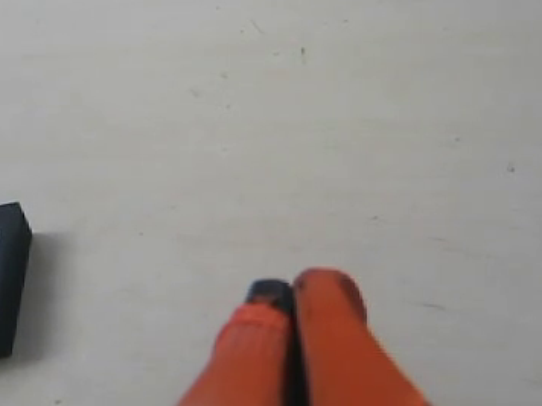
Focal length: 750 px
(1) Distance of point (98, 57) relative to point (258, 172) in centimeters? Number only.
Solution: 19.3
(2) Who's closer to the camera, point (124, 323) or point (98, 57)?
Solution: point (124, 323)
(3) Need depth of point (384, 390) from the camera. (in centimeters) Number only.
Solution: 8.6
(4) Is point (402, 303) out past 62 cm from the camera? (Y/N)
Solution: N
(5) At what distance from the camera does point (60, 126) appear in centimeters? Number only.
Solution: 48.1
(6) What depth does the camera see point (294, 227) at in centimeters? Number only.
Solution: 38.8
